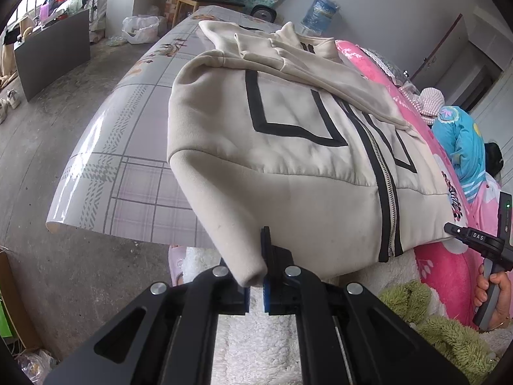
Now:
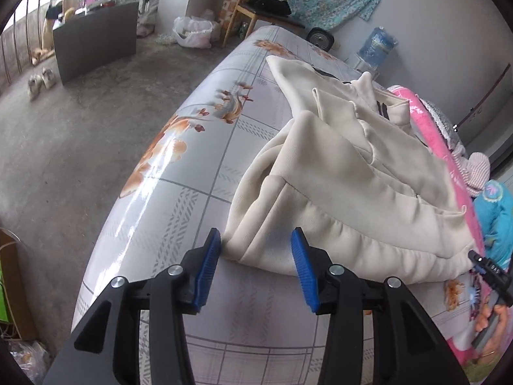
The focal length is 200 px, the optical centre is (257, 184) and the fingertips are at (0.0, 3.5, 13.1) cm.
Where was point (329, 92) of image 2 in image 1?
[249, 35]
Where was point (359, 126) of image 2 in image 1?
[273, 50]
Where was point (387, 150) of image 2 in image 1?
[306, 66]
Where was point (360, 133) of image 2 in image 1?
[274, 53]
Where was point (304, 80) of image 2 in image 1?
[229, 31]
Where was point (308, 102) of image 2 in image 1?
[229, 41]
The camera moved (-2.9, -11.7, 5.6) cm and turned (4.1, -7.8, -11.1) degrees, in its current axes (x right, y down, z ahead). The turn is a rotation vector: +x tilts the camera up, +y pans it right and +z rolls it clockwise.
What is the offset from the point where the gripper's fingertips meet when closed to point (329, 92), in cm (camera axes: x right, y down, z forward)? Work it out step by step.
In image 1: (249, 35)
Lens distortion: too large to triangulate
Depth by eye ≈ 27.7 cm
Right of the camera ≈ 11.5 cm
Down from the camera ≈ -14.6 cm
From the fingertips = (right, down, depth) − fingertips = (11.5, -14.6, 27.7) − (0.0, 3.5, 13.1) = (11.5, -18.1, 14.6) cm
Between the fingers? no
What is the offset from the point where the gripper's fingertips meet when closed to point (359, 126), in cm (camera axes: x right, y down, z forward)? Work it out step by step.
In image 1: (273, 50)
Lens distortion: too large to triangulate
Depth by eye ≈ 23.2 cm
Right of the camera ≈ 13.5 cm
Down from the camera ≈ -7.6 cm
From the fingertips = (right, down, depth) − fingertips = (13.5, -7.6, 23.2) − (0.0, 3.5, 13.1) = (13.5, -11.1, 10.1) cm
Between the fingers? no
